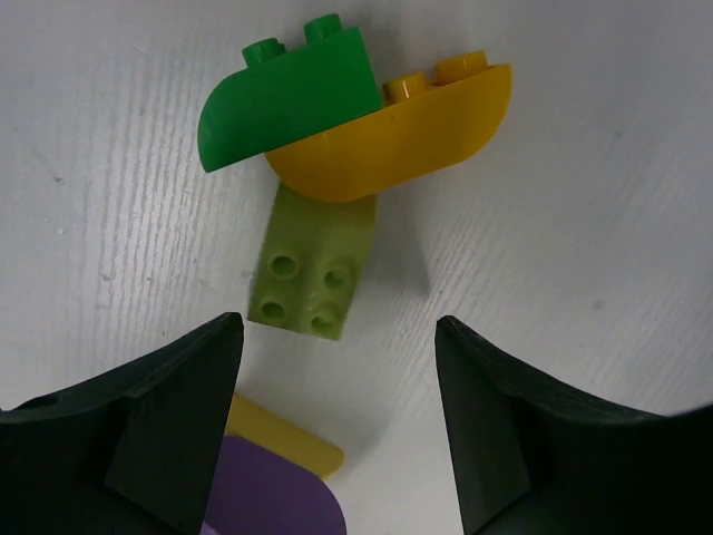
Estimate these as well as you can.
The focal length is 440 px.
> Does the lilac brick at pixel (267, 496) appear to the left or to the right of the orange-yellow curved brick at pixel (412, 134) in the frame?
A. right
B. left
B. left
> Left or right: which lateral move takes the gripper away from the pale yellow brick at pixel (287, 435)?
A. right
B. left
A. right
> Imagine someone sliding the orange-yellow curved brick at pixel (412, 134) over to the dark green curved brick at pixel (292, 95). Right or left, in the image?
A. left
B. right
A. left
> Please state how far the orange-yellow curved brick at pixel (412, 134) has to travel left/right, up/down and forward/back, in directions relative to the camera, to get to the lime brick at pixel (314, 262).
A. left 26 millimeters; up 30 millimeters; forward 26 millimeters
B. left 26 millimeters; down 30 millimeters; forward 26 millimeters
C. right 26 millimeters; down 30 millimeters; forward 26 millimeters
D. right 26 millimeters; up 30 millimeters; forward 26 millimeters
B. left 26 millimeters; down 30 millimeters; forward 26 millimeters
